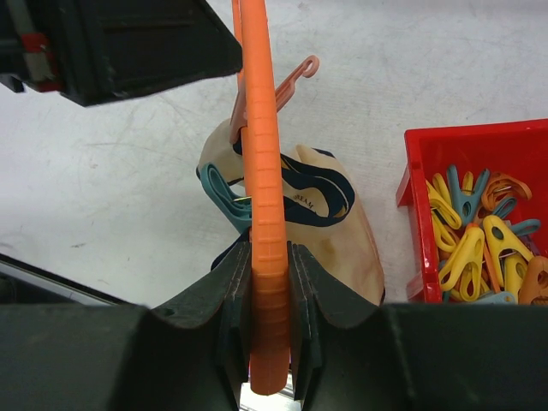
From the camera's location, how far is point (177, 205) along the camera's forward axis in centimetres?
38.7

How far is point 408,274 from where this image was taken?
31.1cm

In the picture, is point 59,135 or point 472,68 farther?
point 59,135

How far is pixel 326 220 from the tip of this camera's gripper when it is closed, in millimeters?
91

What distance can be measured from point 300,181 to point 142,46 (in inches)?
5.23

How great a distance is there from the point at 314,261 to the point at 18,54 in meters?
0.125

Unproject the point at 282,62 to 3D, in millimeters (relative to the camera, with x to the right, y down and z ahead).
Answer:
(14, -185, 438)

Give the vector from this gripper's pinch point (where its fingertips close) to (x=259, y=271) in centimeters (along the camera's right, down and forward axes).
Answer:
(-0.1, 0.4, -3.6)

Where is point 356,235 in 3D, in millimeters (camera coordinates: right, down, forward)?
(73, 26, 290)

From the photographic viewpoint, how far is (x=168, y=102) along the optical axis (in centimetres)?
45.0

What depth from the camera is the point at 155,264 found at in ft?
1.197

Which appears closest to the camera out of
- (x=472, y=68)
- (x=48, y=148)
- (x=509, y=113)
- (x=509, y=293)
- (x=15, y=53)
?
(x=15, y=53)

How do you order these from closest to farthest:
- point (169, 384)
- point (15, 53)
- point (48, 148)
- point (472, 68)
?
point (169, 384)
point (15, 53)
point (472, 68)
point (48, 148)

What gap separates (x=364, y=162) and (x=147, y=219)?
9.92 inches

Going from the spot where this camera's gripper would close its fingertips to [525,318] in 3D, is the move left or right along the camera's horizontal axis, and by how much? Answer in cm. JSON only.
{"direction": "right", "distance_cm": 2.8}

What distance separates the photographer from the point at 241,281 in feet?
0.337

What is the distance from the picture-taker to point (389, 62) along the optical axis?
406 mm

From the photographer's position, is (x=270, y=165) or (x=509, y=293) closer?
(x=270, y=165)

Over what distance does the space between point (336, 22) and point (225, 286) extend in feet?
1.485

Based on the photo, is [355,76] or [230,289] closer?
[230,289]

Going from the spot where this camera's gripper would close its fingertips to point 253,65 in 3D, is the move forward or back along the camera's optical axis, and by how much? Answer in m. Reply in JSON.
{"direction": "back", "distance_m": 0.027}

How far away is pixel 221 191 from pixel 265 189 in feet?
0.156

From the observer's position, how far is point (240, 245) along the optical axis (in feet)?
0.447

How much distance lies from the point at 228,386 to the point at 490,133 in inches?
10.95

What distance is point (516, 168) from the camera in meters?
0.288

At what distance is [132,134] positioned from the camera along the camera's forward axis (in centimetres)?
44.2

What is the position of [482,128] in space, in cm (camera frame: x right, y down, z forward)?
(16.9, -6.1, 26.8)
